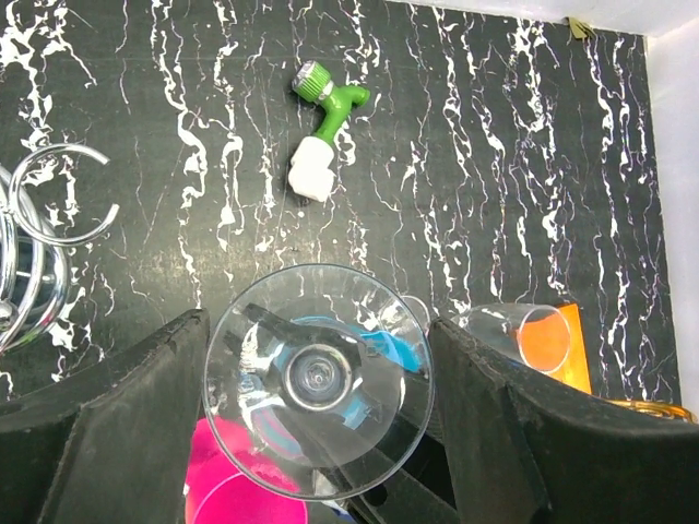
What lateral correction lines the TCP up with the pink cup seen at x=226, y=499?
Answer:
left: 6.5 centimetres
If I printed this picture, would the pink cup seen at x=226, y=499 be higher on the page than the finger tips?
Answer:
no
